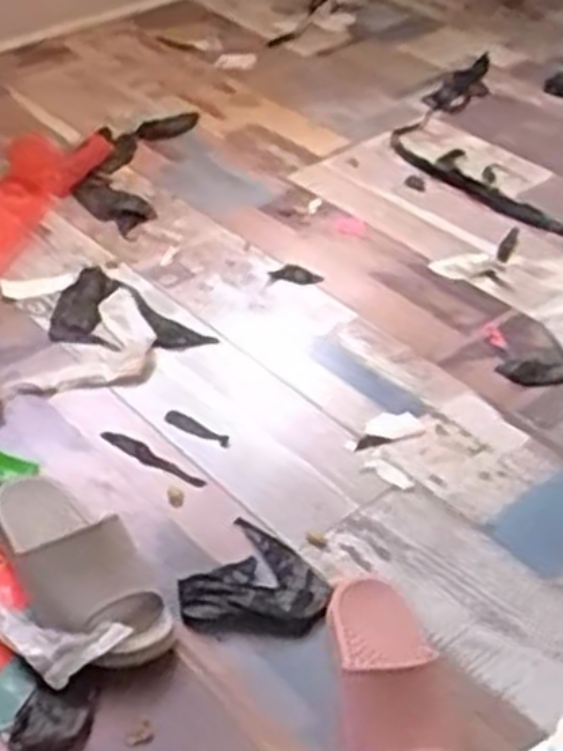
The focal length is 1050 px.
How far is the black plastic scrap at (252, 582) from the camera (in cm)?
101.9
